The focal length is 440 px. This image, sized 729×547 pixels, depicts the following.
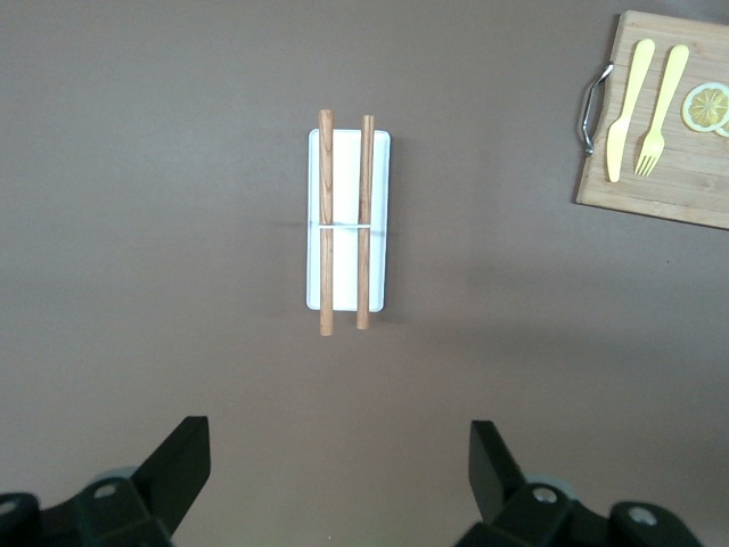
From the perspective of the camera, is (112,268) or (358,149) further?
(112,268)

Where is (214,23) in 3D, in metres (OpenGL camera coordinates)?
(-0.198, 0.330, -0.566)

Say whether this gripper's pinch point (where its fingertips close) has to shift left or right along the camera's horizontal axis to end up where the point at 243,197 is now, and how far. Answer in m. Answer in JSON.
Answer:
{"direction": "left", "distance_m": 0.159}

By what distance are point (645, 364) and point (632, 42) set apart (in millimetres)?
428

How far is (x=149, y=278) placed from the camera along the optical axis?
0.62 meters

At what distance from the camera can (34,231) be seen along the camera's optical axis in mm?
609

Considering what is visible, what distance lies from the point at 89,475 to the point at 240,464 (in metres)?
0.23

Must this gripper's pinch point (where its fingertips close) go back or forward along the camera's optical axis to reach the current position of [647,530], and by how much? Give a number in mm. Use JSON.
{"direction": "back", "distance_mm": 72}

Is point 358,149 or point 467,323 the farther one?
point 467,323

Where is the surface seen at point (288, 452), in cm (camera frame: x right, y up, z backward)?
(-11.8, -25.9, -65.3)

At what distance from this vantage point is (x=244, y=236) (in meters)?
0.61

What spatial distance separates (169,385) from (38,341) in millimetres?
198

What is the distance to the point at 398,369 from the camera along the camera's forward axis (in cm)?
63.1

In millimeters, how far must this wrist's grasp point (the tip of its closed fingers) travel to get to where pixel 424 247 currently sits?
461

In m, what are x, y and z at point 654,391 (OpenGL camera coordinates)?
(0.410, -0.162, -0.627)

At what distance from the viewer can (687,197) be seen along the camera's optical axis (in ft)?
1.89

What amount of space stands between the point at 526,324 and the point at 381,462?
0.961 ft

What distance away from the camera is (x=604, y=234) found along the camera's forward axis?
0.60m

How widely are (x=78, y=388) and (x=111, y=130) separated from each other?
14.67 inches

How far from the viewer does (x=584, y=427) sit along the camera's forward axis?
0.64 metres

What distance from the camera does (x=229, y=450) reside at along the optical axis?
654 mm

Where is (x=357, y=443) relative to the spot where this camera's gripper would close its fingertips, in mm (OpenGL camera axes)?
(-6, -181, -484)

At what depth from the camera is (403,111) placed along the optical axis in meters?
0.58

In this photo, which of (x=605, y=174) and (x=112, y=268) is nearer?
(x=605, y=174)

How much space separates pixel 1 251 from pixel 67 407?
0.24 metres
